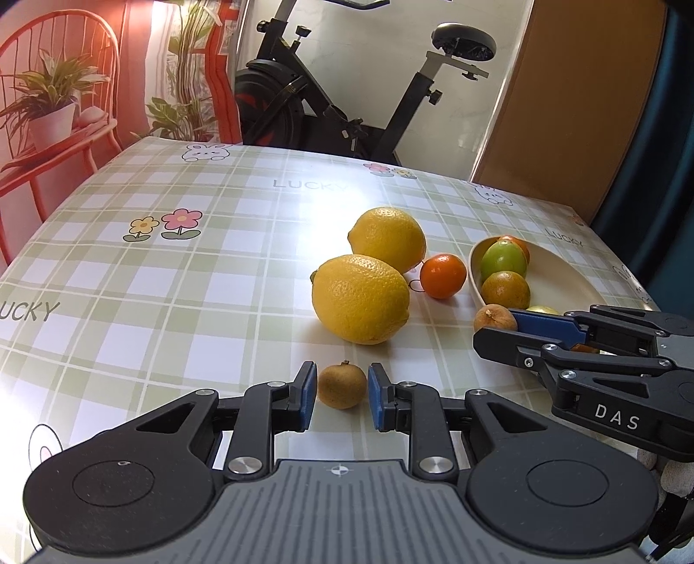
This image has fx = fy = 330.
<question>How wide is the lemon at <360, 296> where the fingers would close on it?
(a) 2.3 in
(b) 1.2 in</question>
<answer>a</answer>
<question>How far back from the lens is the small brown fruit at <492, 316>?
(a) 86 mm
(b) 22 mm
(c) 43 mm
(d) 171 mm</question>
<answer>d</answer>
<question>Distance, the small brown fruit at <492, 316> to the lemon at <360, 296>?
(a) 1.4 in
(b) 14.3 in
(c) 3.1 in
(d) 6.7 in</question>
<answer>c</answer>
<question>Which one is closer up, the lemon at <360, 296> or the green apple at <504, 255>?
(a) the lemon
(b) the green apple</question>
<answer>a</answer>
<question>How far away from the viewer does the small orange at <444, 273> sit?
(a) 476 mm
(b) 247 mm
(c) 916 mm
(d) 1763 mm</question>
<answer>b</answer>
